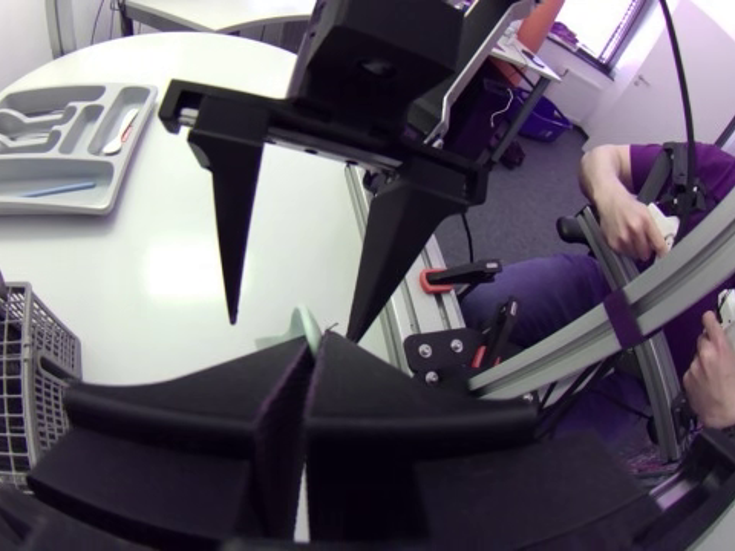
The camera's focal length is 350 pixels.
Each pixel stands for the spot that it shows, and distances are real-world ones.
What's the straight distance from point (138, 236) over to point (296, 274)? approx. 201 millimeters
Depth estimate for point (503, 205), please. approx. 1831 millimeters
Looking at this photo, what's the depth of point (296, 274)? approx. 395 millimeters
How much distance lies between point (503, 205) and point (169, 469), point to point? approx. 2007 millimeters
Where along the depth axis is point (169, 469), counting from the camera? approx. 33 millimeters
